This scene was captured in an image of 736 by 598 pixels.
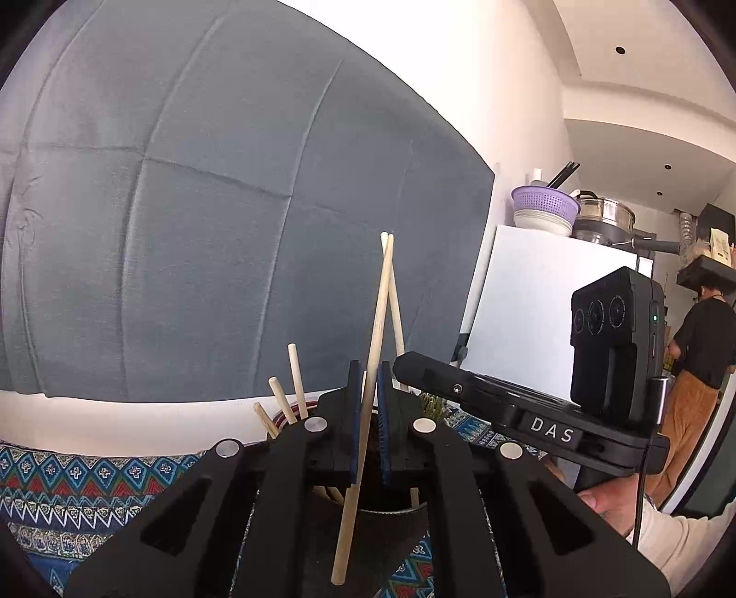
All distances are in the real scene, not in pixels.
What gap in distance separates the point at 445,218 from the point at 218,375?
0.549 m

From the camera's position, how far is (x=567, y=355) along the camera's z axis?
0.622m

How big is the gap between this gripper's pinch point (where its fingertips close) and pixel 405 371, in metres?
0.038

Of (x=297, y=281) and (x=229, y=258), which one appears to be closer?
(x=229, y=258)

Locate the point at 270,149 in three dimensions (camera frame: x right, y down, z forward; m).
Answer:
(-0.125, -0.194, 0.317)

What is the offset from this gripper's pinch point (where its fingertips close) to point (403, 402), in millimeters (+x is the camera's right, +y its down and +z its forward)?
(13, 0, -40)

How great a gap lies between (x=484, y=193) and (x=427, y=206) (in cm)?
27.4

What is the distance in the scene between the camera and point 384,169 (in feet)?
1.490

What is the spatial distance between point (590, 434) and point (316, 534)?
0.125 meters

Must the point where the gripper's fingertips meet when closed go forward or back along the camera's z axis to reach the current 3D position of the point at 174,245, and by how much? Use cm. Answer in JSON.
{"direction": "forward", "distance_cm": 13.9}

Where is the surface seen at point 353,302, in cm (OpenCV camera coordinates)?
(-2.2, 0.6, 48.5)

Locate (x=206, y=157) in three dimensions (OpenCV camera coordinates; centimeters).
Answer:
(-18.8, -16.7, 26.5)

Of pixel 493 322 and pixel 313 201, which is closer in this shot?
pixel 313 201

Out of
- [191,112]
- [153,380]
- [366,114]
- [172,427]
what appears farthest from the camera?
[366,114]

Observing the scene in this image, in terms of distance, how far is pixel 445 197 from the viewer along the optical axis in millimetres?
590

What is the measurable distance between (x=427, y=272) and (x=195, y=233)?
467 millimetres

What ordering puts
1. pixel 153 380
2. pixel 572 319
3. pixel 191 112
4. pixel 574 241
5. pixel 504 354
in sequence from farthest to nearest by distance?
pixel 504 354 → pixel 574 241 → pixel 153 380 → pixel 191 112 → pixel 572 319

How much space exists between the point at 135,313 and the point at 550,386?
90.8 cm

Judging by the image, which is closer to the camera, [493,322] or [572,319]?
[572,319]

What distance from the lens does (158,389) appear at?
0.955ft

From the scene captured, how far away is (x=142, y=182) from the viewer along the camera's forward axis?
221mm

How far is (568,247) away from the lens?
2.100 ft

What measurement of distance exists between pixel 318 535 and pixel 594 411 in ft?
0.532

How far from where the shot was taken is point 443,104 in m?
0.506

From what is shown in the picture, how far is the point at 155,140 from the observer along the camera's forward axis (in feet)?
0.701

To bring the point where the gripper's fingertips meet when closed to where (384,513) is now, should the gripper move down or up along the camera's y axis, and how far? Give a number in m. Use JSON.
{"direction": "down", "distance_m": 0.052}

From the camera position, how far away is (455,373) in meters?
0.145
